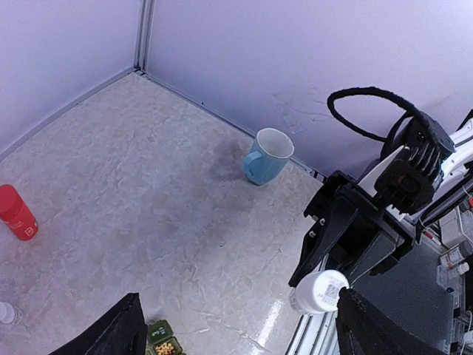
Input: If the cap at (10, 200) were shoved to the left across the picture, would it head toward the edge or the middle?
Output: The edge
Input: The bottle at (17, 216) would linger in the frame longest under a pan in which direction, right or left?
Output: Left
